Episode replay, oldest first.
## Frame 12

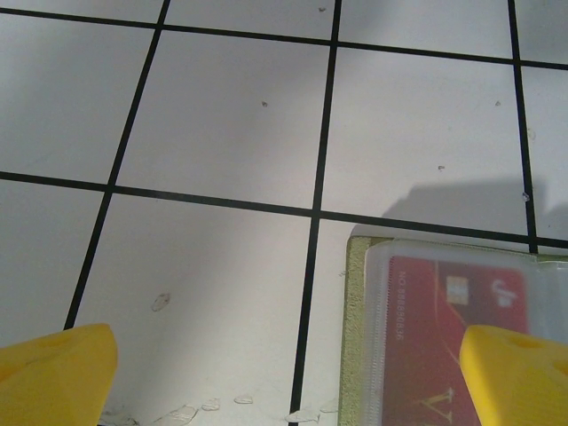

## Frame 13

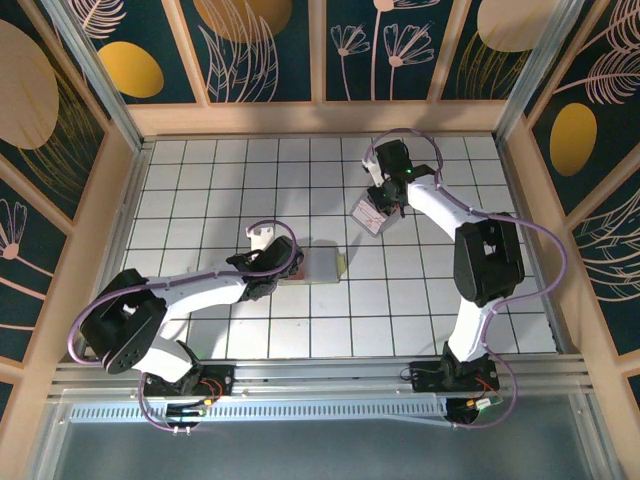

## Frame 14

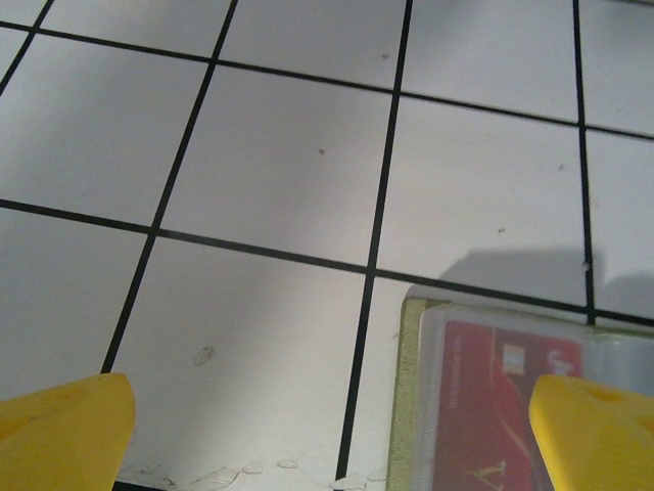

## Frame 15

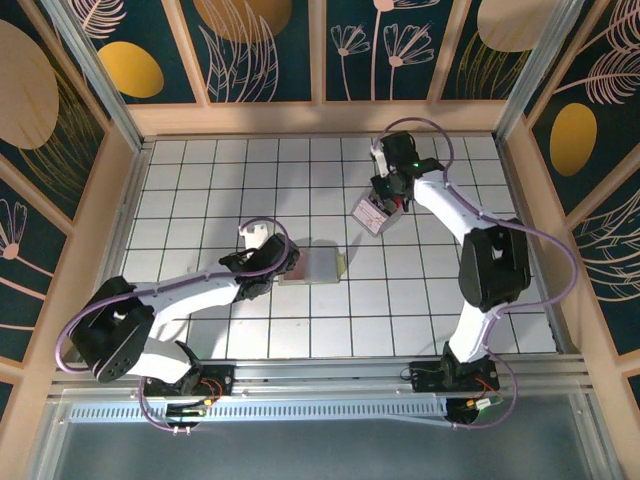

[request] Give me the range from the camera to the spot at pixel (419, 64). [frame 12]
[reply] About 7.4 inches from the camera.
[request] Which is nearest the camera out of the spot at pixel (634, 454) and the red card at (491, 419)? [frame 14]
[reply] The spot at pixel (634, 454), it seems.
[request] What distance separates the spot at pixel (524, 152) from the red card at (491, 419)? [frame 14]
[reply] Around 5.2 inches, point to point.
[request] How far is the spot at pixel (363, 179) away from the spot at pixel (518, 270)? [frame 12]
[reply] Roughly 3.0 inches in a straight line.
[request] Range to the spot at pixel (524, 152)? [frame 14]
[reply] 8.1 inches or so.
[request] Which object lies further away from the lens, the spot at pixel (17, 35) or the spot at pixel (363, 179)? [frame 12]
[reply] The farther one is the spot at pixel (17, 35).
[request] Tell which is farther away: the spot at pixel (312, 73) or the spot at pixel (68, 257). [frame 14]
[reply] The spot at pixel (312, 73) is further away.
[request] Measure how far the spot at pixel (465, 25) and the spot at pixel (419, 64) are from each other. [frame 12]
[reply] approx 1.6 inches
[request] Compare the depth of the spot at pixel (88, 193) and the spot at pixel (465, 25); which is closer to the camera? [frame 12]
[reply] I'd say the spot at pixel (88, 193).
